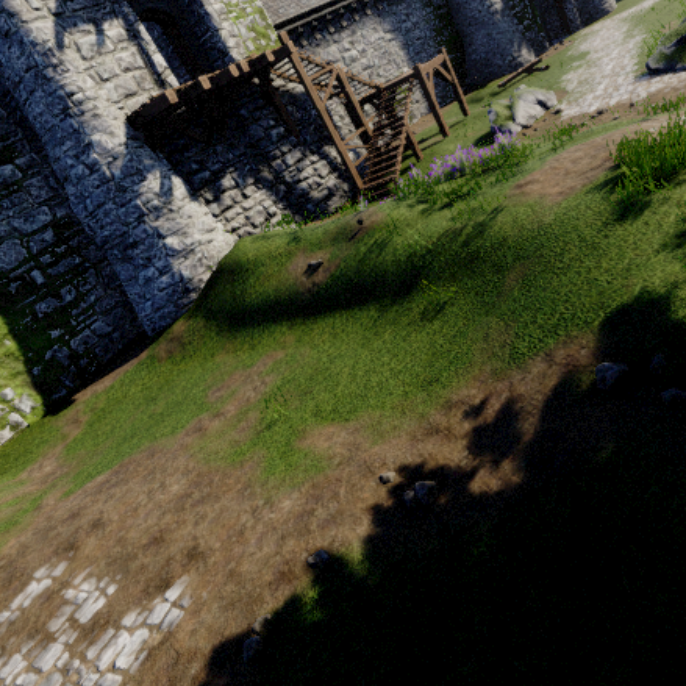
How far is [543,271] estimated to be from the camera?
290 inches

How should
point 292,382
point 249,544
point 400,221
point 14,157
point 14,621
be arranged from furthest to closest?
point 14,157 → point 400,221 → point 292,382 → point 14,621 → point 249,544

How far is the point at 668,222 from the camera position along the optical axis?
621cm

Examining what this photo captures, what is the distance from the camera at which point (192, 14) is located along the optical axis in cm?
1674

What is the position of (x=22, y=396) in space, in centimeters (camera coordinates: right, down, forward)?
(-896, 141, 1474)

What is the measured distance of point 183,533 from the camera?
7.55 metres

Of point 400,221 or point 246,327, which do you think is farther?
point 246,327

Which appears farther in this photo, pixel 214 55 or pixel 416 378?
pixel 214 55

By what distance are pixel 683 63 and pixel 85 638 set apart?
63.9 ft

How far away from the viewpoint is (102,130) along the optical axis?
1358cm

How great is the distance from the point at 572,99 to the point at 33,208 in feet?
61.1

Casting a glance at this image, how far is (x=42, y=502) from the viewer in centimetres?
1081

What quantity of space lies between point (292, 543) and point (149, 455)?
5.33 metres

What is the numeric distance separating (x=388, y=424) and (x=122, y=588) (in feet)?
13.6

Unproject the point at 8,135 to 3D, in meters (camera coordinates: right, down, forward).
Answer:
(-9.89, -6.21, 14.73)

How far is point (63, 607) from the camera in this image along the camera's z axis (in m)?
7.45

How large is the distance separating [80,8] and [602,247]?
15.2 m

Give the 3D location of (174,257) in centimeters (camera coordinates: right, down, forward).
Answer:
(-494, -259, 1478)

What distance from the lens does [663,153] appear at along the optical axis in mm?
6840

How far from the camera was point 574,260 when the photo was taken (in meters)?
6.94

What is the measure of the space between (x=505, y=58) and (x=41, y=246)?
27187 mm

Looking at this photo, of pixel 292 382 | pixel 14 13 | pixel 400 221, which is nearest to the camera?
pixel 292 382

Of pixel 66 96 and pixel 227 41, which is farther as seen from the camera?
pixel 227 41
